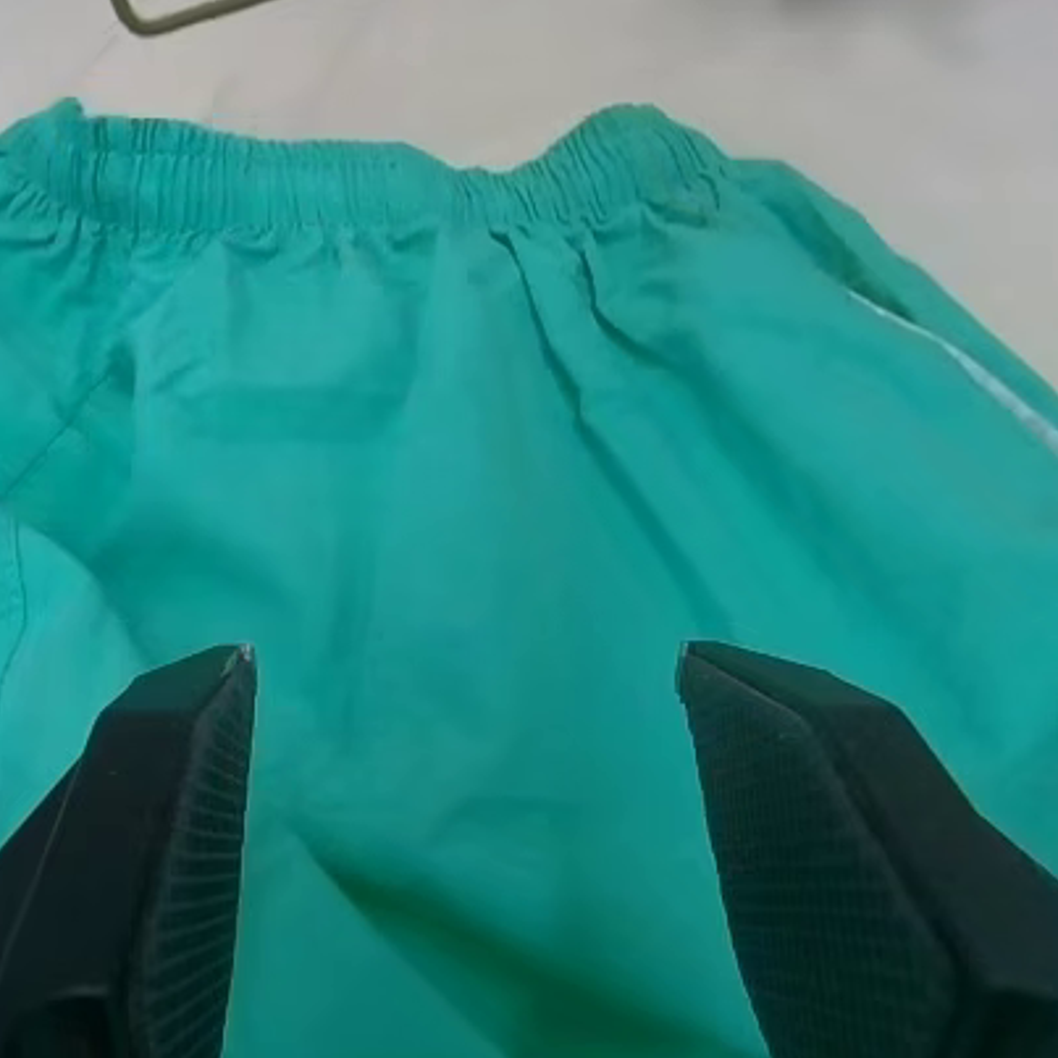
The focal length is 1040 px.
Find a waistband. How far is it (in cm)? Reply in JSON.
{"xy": [137, 174], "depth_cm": 23.5}
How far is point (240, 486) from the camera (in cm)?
19.8
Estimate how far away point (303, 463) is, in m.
0.20
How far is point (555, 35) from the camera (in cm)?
33.9
